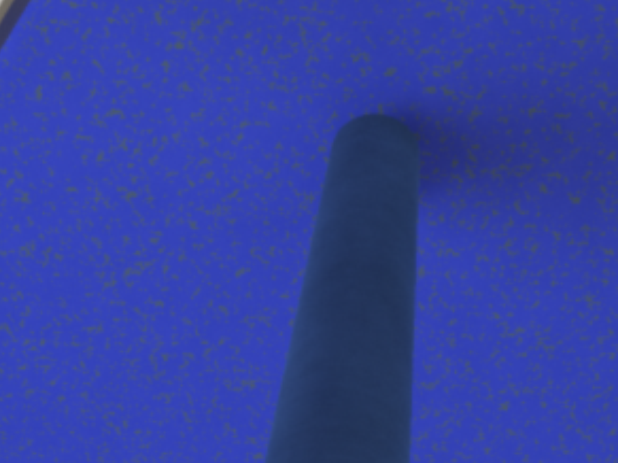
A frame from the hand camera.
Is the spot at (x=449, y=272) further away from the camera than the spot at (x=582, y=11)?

yes

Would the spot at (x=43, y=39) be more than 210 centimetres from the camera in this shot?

no

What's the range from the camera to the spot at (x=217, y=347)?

Approximately 121.8 centimetres.

